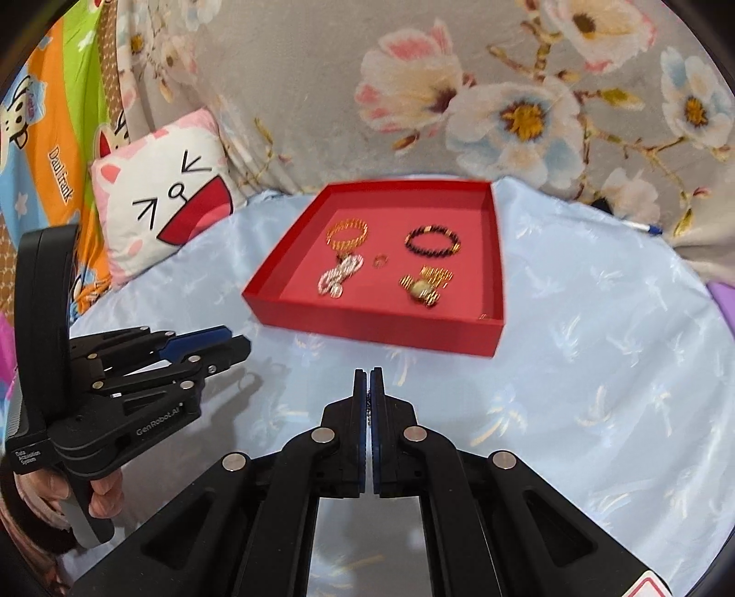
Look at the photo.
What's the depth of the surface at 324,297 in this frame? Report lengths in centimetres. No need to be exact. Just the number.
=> 31
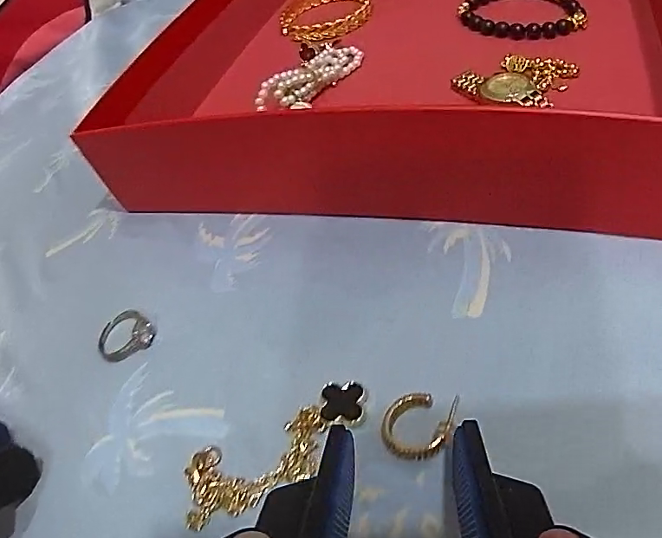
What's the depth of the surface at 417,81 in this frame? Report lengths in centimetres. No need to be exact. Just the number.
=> 24
